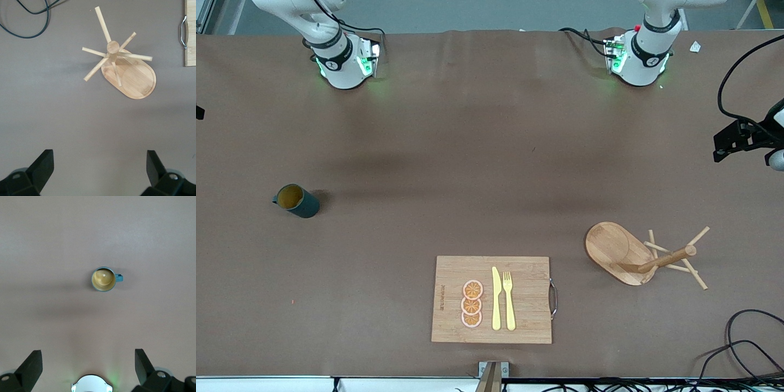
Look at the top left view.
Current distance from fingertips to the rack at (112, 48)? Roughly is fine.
21cm, roughly.
